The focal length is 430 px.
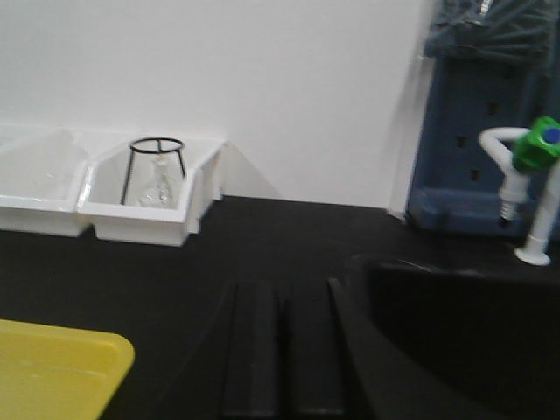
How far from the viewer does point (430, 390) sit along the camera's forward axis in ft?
0.224

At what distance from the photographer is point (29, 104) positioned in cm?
80.6

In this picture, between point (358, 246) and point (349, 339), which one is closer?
point (349, 339)

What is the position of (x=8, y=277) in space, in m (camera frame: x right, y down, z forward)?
(-0.342, 0.103, 0.549)

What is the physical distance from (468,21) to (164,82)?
489 mm

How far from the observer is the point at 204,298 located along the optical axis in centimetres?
52.6

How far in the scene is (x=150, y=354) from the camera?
435 mm

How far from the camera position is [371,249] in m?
0.654

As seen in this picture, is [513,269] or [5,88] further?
[5,88]

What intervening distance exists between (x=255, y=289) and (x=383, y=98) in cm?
67.5

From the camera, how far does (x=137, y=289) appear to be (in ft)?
1.766

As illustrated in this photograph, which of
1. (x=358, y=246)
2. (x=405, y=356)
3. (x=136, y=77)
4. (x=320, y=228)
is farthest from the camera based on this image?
(x=136, y=77)

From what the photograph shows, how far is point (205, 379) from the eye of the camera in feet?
0.242

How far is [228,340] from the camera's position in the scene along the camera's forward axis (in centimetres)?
8.6

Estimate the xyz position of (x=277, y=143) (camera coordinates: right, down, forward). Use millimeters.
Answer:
(-5, -94, 782)

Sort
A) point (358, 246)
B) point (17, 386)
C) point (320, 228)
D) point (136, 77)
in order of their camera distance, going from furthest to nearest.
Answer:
point (136, 77) → point (320, 228) → point (358, 246) → point (17, 386)

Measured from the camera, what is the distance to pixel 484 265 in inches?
24.57

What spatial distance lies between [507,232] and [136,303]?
0.551 meters

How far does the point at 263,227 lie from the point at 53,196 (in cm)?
37.8

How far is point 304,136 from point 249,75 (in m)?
0.140

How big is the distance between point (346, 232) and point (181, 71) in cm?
39.4

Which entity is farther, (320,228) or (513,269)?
(320,228)

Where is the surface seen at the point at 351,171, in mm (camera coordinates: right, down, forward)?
(129, -44, 786)
